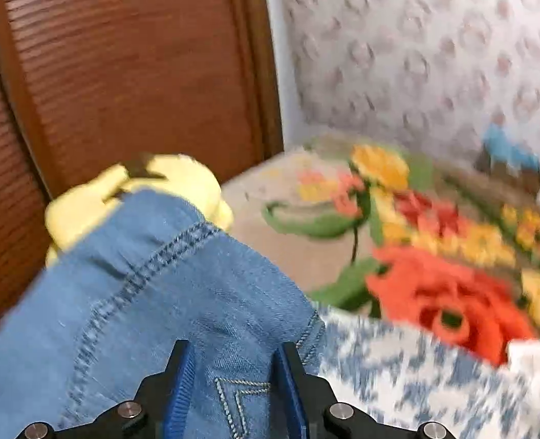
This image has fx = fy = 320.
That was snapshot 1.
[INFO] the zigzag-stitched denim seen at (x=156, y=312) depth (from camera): 123 millimetres
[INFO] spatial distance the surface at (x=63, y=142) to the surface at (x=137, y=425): 565 millimetres
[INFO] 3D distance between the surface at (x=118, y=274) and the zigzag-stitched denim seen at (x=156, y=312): 27 millimetres
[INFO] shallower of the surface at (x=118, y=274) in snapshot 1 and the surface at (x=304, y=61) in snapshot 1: the surface at (x=118, y=274) in snapshot 1
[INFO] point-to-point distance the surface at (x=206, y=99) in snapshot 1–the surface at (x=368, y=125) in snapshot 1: 1260 millimetres
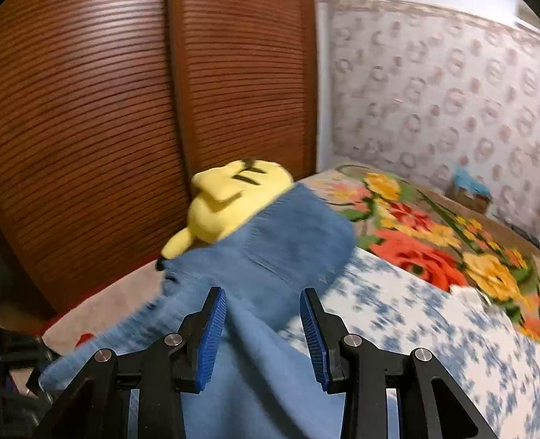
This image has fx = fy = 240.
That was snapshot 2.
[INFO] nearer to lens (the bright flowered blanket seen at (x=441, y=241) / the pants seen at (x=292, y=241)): the pants
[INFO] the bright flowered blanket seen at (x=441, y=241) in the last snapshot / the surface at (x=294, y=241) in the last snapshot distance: 818 millimetres
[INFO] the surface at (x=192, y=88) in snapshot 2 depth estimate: 675 millimetres
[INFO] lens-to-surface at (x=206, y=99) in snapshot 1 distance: 759 millimetres
